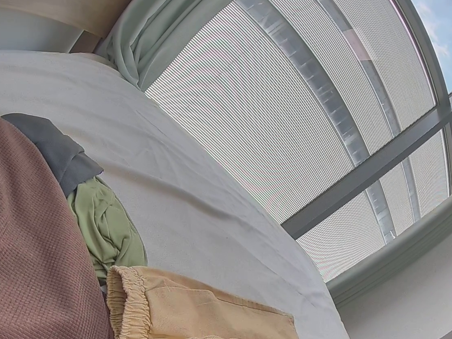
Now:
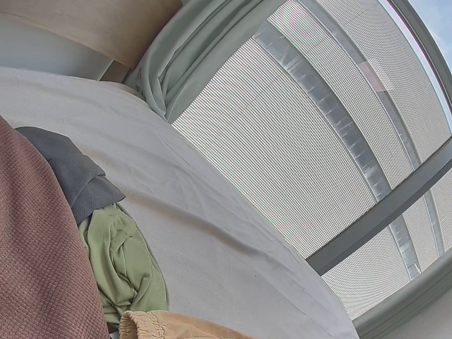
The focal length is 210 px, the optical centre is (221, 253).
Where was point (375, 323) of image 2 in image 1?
[347, 285]
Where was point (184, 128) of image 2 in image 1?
[158, 95]
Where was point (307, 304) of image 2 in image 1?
[279, 265]
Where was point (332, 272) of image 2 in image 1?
[307, 235]
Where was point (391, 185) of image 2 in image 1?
[370, 151]
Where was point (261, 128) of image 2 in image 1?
[236, 95]
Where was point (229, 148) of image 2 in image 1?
[203, 115]
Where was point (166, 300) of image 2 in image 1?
[144, 257]
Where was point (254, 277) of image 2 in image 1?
[226, 239]
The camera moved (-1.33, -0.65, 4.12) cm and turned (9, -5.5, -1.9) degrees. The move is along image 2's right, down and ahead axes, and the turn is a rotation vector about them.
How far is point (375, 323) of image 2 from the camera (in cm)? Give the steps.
In image 1: (347, 285)
Lens distortion: too large to triangulate
Estimated depth ≈ 152.6 cm
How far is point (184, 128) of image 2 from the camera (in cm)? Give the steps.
In image 1: (158, 95)
Lens distortion: too large to triangulate
Estimated depth ≈ 101.2 cm
